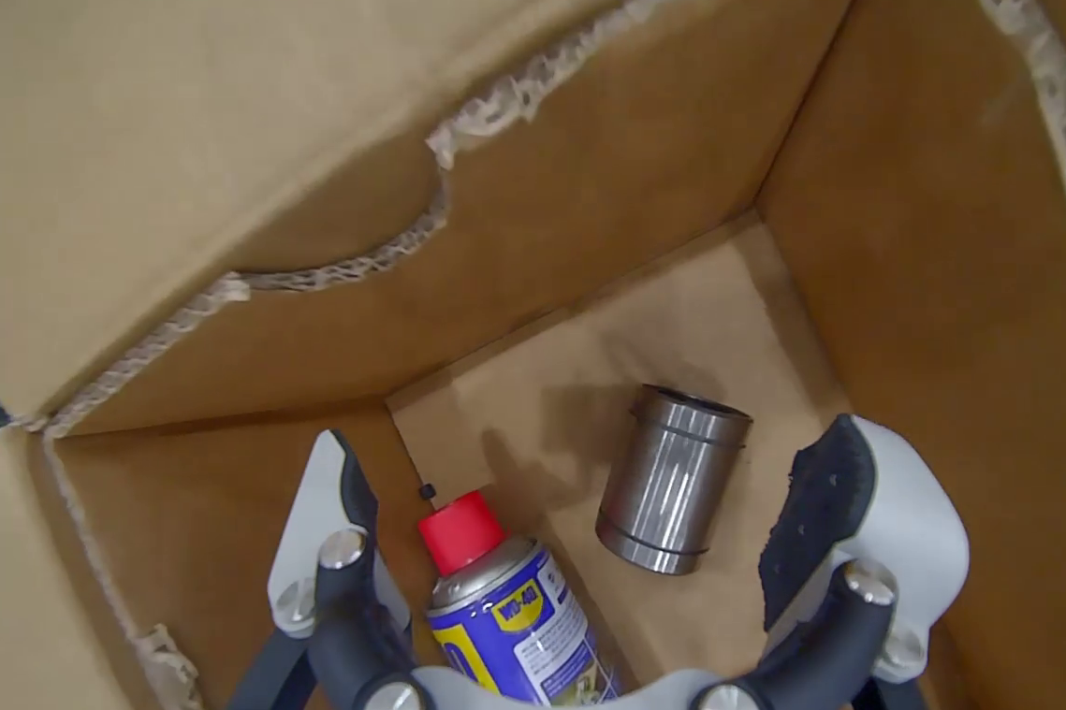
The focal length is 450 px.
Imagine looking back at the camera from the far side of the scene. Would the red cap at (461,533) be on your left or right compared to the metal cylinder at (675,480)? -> right
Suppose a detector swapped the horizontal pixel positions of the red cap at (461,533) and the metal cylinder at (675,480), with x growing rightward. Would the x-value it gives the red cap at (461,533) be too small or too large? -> too large
